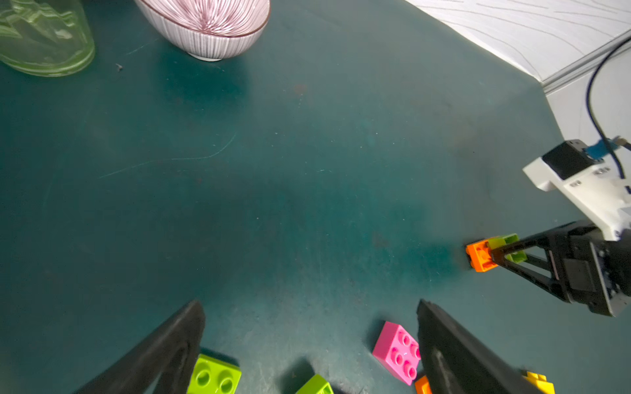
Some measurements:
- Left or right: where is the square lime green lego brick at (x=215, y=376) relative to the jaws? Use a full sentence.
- Horizontally, the square lime green lego brick at (x=215, y=376) is offset from the gripper to the left.
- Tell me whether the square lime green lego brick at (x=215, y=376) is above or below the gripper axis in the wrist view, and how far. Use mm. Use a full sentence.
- The gripper's vertical error to the square lime green lego brick at (x=215, y=376), expressed in its own frame, is 81 mm down.
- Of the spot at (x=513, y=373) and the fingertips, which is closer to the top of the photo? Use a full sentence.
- The fingertips are closer to the top edge than the spot at (x=513, y=373).
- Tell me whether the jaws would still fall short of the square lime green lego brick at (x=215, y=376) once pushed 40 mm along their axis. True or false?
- false
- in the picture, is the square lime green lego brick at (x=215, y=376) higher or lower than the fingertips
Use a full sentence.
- The square lime green lego brick at (x=215, y=376) is lower in the picture.
